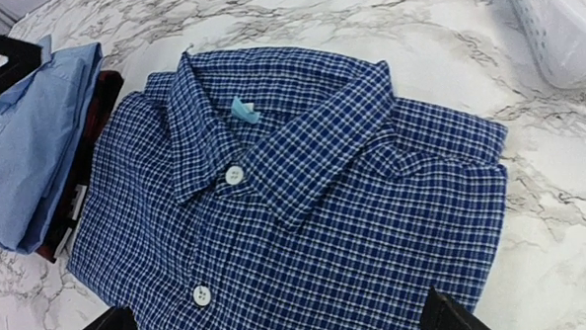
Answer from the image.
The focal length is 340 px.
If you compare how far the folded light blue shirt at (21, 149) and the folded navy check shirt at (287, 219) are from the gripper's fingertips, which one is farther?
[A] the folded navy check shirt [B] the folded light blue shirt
B
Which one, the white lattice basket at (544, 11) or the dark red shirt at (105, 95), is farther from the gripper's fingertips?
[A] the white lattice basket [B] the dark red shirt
B
